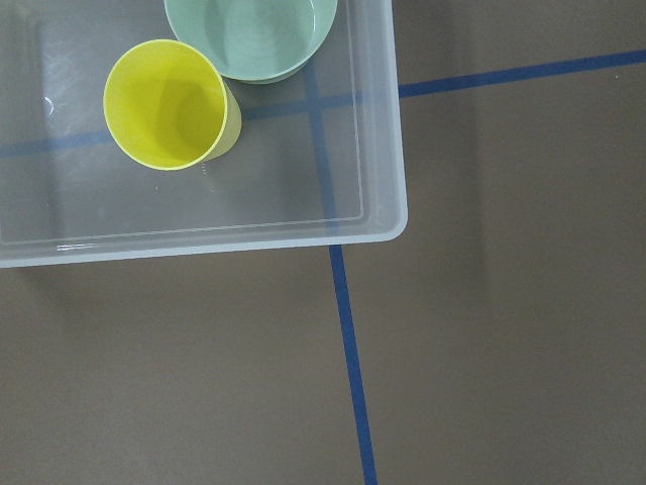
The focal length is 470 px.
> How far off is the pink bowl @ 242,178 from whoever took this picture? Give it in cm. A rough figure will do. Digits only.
Not in frame.
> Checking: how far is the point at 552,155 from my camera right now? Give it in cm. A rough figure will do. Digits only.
37
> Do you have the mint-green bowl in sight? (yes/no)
Yes.
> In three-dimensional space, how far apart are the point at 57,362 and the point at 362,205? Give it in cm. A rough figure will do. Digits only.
28
